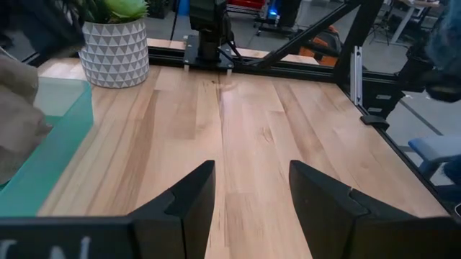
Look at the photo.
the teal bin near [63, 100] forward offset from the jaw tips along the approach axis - 10 inches
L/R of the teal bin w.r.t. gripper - left
